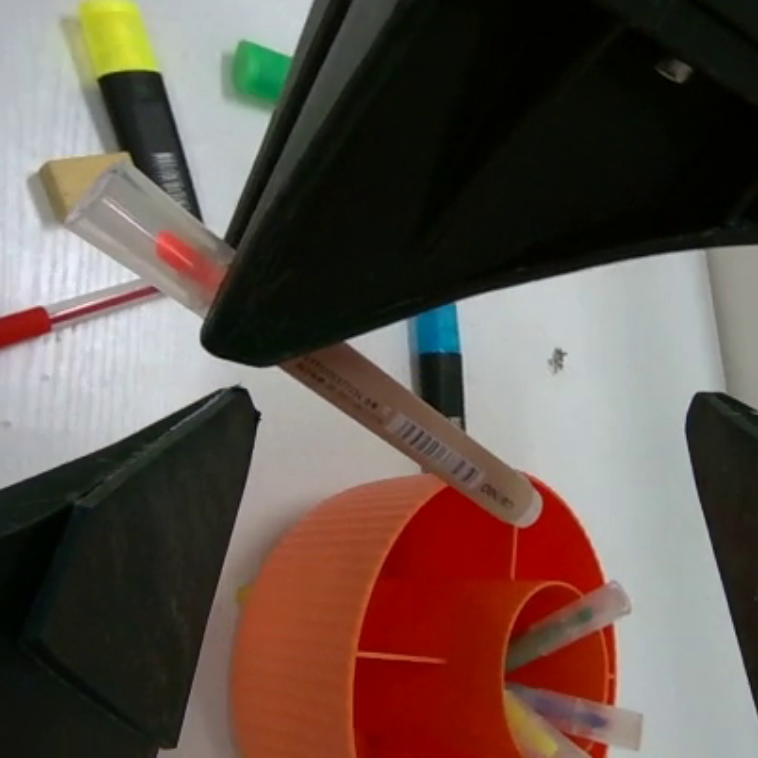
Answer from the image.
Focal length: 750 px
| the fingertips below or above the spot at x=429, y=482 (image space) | Above |
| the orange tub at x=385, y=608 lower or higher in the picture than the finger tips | Lower |
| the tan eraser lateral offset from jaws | Left by 6.0 in |
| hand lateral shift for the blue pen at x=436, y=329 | Left by 0.7 in |
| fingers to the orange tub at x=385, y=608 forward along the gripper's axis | 0.7 in |
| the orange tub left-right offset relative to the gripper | Left by 1.2 in |
